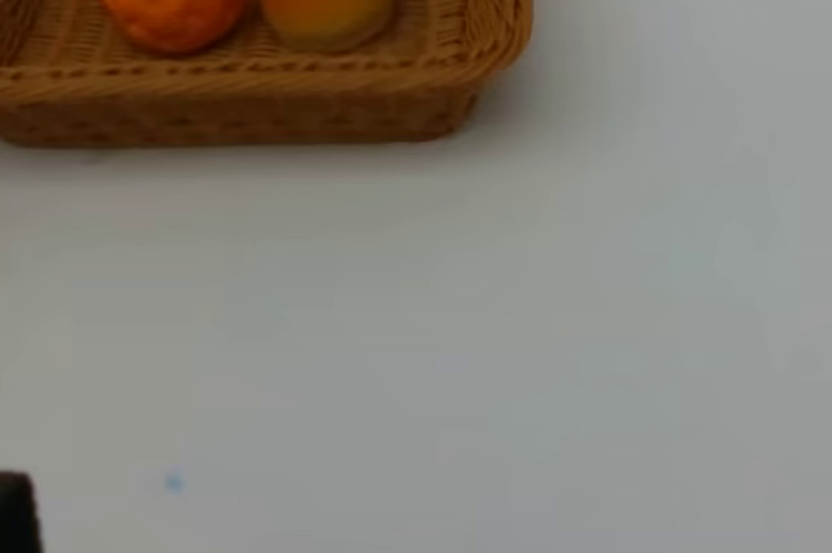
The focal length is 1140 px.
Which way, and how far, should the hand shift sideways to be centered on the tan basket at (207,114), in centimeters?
Relative to the jaws, the side-to-side position of the tan basket at (207,114) is 10.8 cm left.
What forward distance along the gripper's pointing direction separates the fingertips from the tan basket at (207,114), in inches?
Projected onto the approach axis, the distance from the fingertips to the tan basket at (207,114) comes to 16.4 in.
